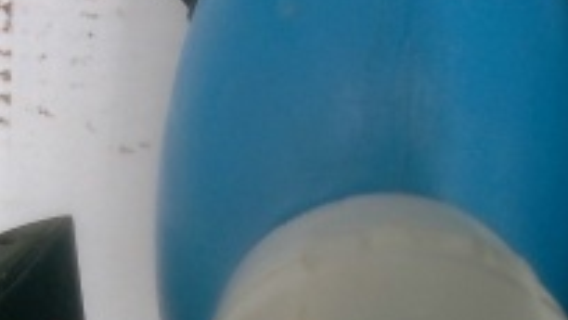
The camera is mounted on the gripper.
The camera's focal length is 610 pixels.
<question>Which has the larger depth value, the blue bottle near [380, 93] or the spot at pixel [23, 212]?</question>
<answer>the spot at pixel [23, 212]</answer>
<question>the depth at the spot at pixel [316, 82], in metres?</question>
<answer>about 0.084m</answer>
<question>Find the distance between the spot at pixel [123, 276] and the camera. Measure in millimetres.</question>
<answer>about 308mm</answer>
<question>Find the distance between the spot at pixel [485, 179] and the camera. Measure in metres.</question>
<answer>about 0.083m</answer>
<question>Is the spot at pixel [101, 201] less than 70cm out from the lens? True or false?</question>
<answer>true</answer>
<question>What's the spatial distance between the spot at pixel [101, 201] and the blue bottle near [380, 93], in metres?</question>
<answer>about 0.244m</answer>
